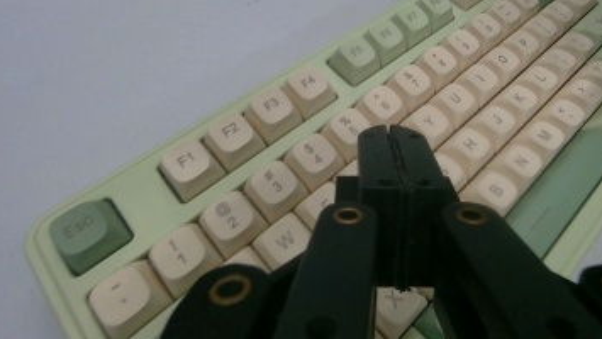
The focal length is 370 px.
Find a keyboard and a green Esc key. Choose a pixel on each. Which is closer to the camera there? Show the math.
Keyboard: pixel (492, 65), depth: about 17.8 cm
Green Esc key: pixel (90, 233), depth: about 11.7 cm
Comparison: 11.7 < 17.8
Closer: green Esc key
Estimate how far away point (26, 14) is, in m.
0.229
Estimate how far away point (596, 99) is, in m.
0.170
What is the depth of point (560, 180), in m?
0.146
